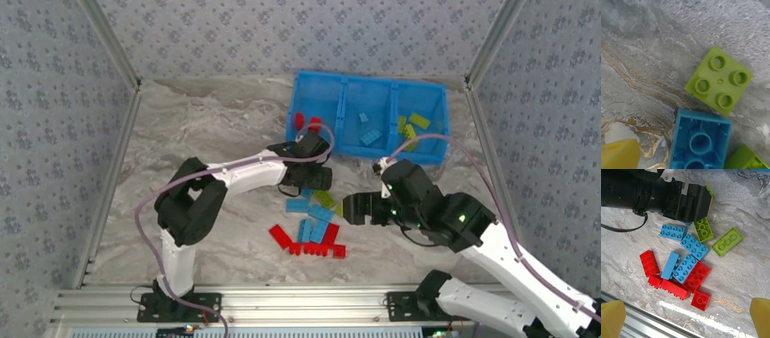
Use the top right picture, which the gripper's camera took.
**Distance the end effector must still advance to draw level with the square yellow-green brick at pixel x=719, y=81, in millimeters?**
around 23 mm

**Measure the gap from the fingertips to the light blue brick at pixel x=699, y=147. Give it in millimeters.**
around 9 mm

